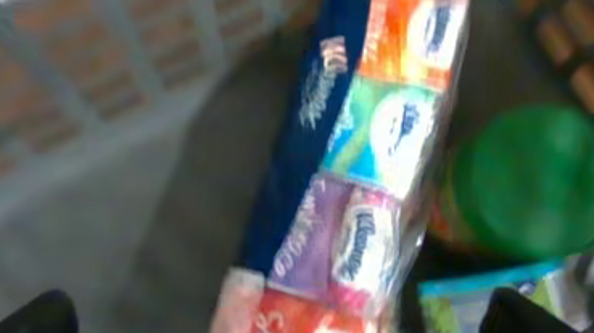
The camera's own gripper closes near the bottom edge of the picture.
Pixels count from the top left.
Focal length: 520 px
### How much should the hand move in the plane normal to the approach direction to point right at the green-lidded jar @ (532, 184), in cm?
Go 10 cm right and 4 cm down.

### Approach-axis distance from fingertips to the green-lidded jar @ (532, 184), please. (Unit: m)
About 0.12 m along the axis.

